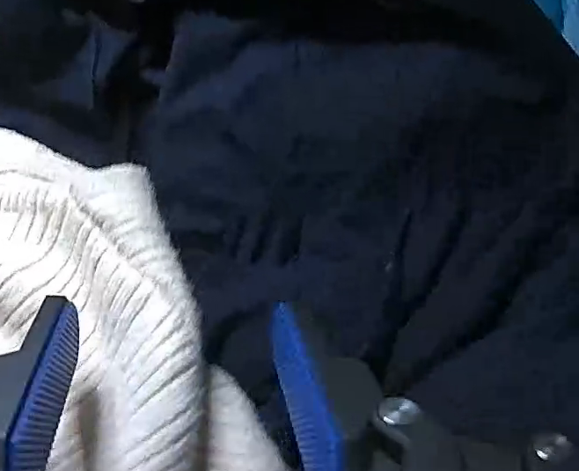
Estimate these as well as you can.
what is distance of the point at x=496, y=124 to the camera
Answer in inches. Round it. It's roughly 9 inches from the lens.
Say the depth of the point at x=241, y=99. Answer in inches. Round it. Maybe 8 inches.
Estimate how far from the lens the point at x=141, y=53 is. Answer in inches. Round it. Somewhere near 8 inches.
Could you estimate how far the point at x=251, y=30 is from the camera? Answer in inches. Round it. Around 9 inches.
Could you estimate how far the point at x=506, y=138 is from the camera? Answer in inches. Round it. Roughly 9 inches from the viewpoint.
Find out if the point at x=142, y=131 is farther than 3.9 inches from the camera
Answer yes or no. yes
depth from camera for the point at x=260, y=102
Answer in inches. Round it. About 8 inches from the camera.
